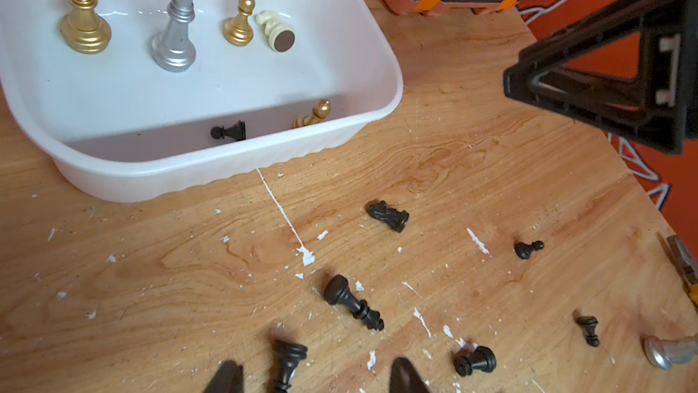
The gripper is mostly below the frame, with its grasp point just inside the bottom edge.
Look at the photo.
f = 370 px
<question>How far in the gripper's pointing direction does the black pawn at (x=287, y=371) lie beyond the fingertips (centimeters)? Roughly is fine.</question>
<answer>Roughly 7 centimeters.</answer>
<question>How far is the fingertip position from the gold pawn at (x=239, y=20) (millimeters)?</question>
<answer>Looks like 263 millimeters.</answer>
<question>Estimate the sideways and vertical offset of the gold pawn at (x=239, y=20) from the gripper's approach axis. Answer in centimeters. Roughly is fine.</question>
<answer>In the tool frame, pointing the fingers straight at the gold pawn at (x=239, y=20) calls for a shift of 6 centimeters to the left and 6 centimeters up.</answer>
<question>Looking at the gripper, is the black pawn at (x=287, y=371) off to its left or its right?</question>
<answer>Pretty sure it's left.</answer>
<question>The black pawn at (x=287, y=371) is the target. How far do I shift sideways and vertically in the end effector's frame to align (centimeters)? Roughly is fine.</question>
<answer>Go 2 centimeters to the left and 10 centimeters down.</answer>
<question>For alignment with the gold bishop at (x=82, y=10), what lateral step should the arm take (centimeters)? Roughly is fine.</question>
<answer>Best guess: 14 centimeters to the left.</answer>
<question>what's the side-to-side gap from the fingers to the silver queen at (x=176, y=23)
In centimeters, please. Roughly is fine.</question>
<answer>Roughly 9 centimeters to the left.</answer>
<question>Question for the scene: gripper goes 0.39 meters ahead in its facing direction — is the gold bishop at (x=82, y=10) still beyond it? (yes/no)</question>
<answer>no</answer>
